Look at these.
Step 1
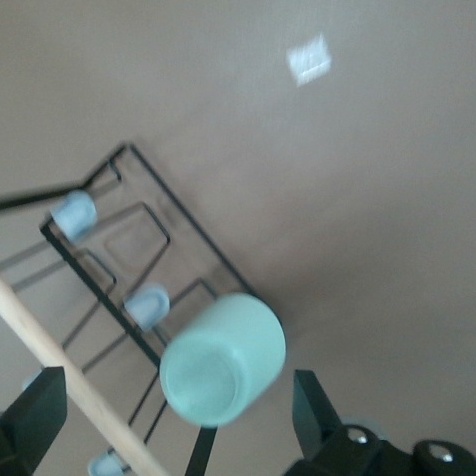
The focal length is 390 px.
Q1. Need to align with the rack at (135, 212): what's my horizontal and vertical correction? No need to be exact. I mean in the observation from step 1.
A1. Move 6 centimetres to the left and 6 centimetres up to align with the rack at (135, 212).

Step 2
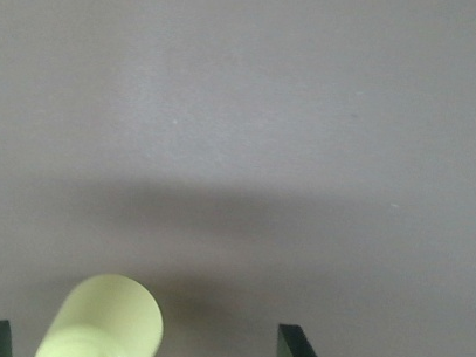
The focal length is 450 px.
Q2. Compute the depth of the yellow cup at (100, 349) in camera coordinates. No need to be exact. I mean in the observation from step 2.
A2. Maybe 25 centimetres.

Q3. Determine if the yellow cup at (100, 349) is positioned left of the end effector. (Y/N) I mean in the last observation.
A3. Y

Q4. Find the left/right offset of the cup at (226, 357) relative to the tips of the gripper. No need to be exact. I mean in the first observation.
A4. 2 centimetres to the right.

